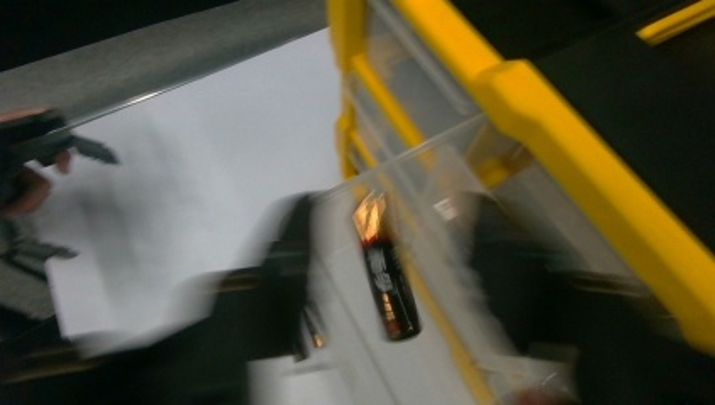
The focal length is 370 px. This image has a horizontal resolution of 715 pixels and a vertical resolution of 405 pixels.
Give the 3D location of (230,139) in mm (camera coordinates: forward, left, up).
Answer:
(489, 169, 84)

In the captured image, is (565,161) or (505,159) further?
(505,159)

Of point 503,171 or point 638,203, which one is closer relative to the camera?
point 638,203

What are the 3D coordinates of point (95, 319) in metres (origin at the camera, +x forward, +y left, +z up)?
(0.398, 0.286, -0.129)

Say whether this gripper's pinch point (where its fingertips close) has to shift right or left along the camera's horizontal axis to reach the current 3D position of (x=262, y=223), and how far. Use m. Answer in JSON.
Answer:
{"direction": "left", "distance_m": 0.123}

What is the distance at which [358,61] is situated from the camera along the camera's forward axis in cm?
26.7

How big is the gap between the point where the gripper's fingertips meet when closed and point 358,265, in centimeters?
32.0

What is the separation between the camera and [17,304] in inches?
41.10

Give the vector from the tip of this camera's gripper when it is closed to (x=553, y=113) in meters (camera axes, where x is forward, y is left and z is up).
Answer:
(0.018, -0.062, 0.038)

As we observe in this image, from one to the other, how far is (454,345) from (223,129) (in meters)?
0.39

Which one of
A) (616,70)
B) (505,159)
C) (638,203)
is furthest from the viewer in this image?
(505,159)

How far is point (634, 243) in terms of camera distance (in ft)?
0.39

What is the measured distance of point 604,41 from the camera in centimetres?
14.6

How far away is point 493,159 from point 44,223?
511 millimetres

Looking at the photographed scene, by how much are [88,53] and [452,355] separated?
1.59 meters

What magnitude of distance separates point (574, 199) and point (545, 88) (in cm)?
4.2

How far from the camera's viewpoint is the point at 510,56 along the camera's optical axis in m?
0.15

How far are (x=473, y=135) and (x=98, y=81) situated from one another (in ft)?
4.98

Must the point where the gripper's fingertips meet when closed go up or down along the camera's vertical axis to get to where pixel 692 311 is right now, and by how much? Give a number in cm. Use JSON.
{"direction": "down", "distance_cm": 2.7}

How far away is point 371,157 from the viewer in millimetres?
343

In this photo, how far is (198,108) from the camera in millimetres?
507

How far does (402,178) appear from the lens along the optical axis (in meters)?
0.16

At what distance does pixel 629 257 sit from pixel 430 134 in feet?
0.43

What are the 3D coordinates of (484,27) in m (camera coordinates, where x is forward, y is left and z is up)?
(0.157, -0.055, 0.075)

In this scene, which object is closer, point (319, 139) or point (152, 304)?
point (152, 304)

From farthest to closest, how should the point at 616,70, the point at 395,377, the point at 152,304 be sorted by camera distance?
the point at 152,304 → the point at 395,377 → the point at 616,70

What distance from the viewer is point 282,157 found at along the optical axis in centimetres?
47.9
